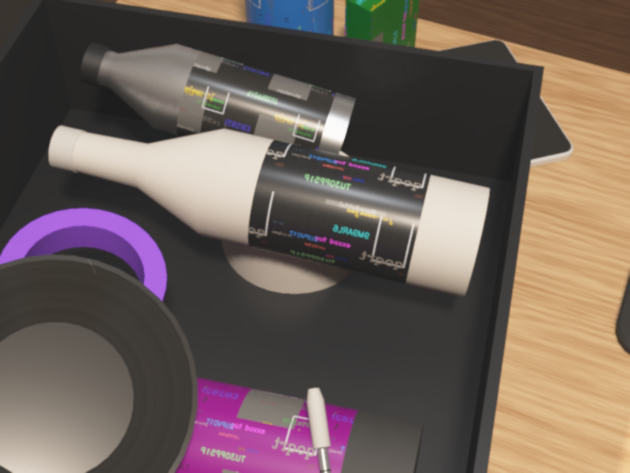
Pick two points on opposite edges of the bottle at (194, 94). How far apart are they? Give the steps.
Actual size: about 19.8 cm
Edges: (83, 61), (342, 139)
Size in pixels = sqrt((342 - 83)^2 + (139 - 61)^2) = 270 px
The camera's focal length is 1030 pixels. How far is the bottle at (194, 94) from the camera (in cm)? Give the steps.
Distance from the camera = focal length * actual size / size in pixels = 1030 * 19.8 / 270 = 75.5 cm
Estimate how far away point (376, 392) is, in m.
0.713
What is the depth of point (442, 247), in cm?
66.4
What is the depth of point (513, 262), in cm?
63.8
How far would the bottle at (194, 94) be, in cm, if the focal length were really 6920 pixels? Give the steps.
Distance from the camera = focal length * actual size / size in pixels = 6920 * 19.8 / 270 = 507.5 cm
